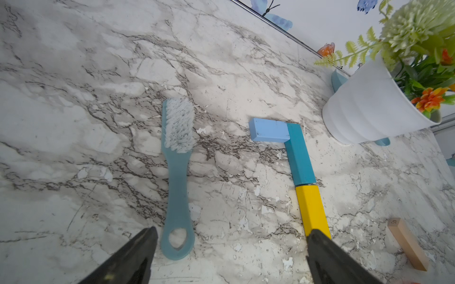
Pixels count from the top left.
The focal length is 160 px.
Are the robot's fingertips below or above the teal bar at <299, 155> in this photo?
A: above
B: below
B

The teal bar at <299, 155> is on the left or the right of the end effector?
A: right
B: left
A

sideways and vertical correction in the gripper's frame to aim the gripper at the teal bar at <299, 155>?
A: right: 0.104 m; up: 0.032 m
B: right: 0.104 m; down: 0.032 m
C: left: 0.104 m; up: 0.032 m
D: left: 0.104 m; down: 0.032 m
B

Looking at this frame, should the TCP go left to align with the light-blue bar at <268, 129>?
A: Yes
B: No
B

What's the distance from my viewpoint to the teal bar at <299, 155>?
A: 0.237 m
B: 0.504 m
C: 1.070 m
A

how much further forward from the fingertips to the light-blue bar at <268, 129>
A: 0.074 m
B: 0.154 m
B

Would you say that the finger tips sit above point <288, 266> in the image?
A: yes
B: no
A

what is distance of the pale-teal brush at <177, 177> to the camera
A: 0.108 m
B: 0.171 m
B

